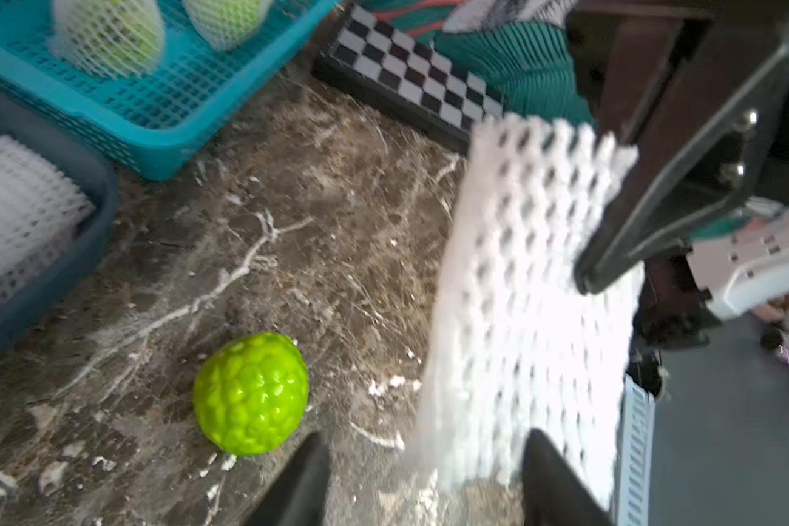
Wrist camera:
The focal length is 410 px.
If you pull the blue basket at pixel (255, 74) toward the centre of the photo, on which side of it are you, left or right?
Right.
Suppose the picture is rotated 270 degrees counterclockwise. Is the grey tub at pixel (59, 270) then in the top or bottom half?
Top.
